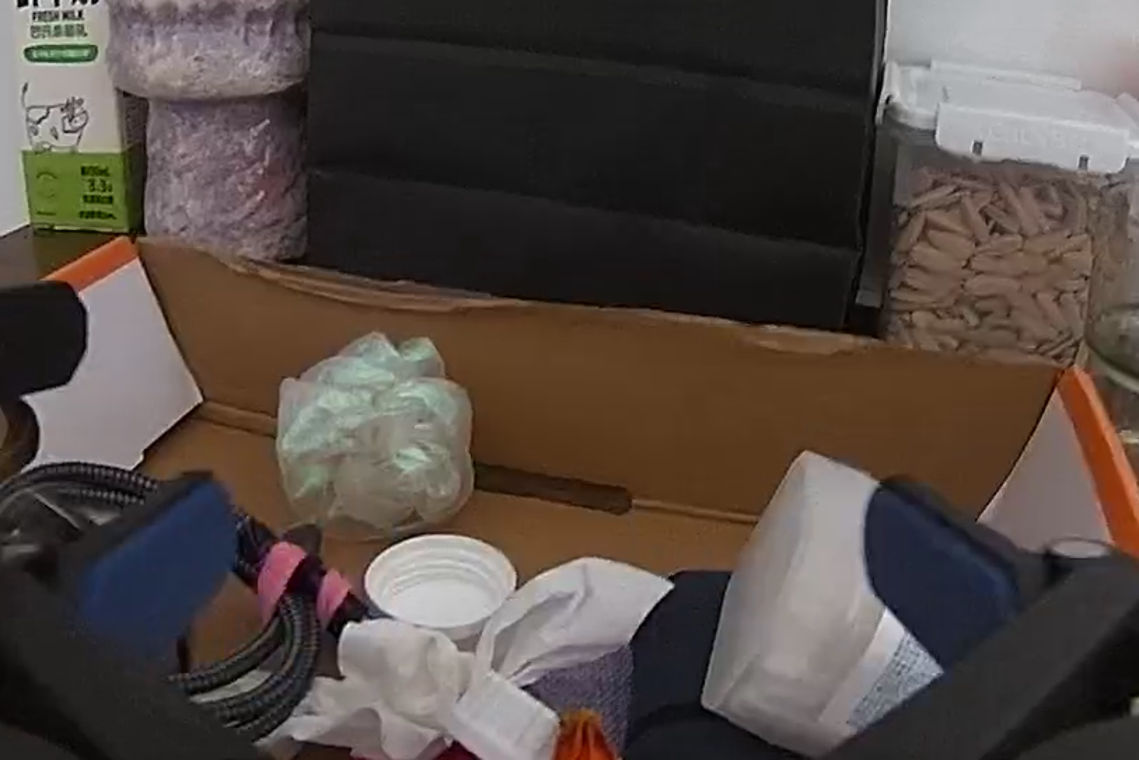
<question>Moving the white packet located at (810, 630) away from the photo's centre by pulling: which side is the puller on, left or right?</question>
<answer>right</answer>
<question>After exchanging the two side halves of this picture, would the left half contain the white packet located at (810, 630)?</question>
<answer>yes</answer>
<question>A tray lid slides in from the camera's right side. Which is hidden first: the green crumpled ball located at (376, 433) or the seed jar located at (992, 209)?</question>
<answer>the seed jar</answer>
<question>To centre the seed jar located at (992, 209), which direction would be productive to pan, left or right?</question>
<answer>right</answer>
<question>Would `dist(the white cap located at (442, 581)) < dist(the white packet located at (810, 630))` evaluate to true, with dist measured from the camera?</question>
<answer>no</answer>
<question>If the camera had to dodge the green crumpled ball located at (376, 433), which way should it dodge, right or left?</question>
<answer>right</answer>
